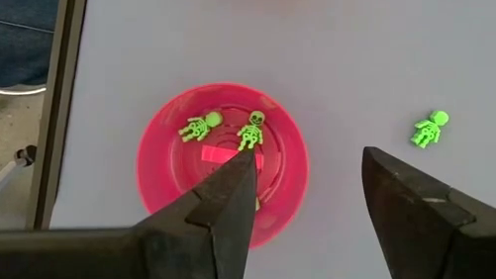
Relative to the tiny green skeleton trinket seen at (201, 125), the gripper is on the right.
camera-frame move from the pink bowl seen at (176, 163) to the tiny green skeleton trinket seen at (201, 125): 2 cm right, 3 cm up and 1 cm back
